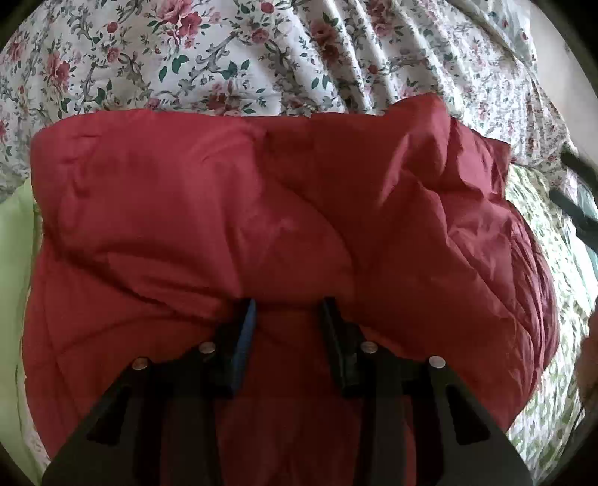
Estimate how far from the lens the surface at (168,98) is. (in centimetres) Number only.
16.4
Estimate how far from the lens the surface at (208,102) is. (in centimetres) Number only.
18.8
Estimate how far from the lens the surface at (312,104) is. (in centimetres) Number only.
21.7
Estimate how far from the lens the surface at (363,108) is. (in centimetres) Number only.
23.1
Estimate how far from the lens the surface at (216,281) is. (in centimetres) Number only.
10.6
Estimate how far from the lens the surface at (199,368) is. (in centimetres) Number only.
6.3
